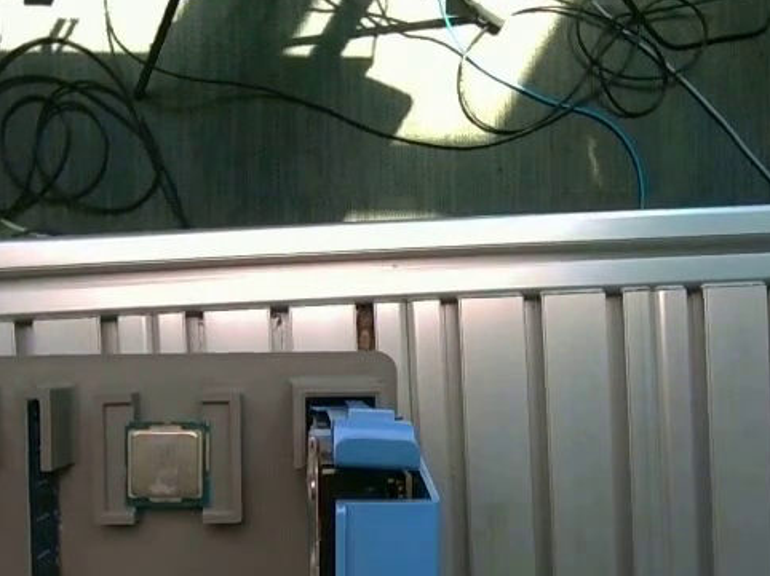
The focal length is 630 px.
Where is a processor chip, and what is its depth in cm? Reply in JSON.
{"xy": [165, 471], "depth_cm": 27.5}
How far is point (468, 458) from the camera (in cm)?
30.1
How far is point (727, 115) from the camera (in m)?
1.143
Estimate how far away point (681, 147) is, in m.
1.143
